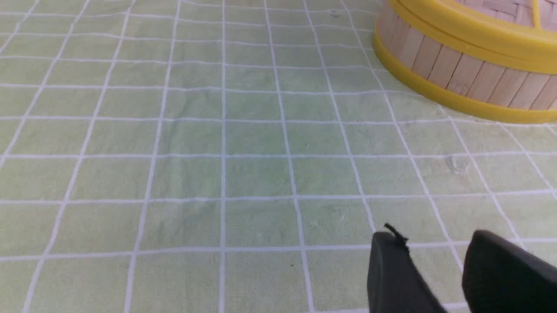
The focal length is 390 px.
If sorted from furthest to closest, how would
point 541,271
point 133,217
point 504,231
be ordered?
point 504,231 > point 133,217 > point 541,271

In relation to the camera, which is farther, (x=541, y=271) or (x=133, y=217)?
(x=133, y=217)

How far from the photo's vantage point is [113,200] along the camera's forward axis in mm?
246

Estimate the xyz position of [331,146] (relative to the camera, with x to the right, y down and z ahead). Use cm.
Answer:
(3.9, -1.1, 30.2)

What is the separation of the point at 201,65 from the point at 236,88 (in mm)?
46

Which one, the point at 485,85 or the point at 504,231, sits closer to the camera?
the point at 504,231

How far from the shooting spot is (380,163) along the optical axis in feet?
0.964

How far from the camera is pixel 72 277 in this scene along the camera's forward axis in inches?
8.17

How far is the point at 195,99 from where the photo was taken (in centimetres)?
32.5

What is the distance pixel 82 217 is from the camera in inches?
9.22

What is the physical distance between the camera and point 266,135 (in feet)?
0.996

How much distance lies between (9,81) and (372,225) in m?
0.303

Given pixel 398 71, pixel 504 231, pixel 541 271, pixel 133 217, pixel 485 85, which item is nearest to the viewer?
pixel 541 271

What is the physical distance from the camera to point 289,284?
0.716 feet

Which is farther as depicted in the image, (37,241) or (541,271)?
(37,241)

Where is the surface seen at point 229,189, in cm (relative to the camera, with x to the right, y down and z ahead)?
(-3.4, 1.9, 26.1)

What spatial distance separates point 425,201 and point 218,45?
246mm

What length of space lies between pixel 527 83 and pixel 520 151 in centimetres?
5.6

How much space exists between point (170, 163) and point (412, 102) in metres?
0.217

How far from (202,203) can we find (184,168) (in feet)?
0.112

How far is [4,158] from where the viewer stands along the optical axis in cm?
26.0

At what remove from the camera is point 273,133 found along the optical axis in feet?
1.002

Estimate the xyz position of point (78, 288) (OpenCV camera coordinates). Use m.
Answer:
(-0.104, 0.066, 0.204)
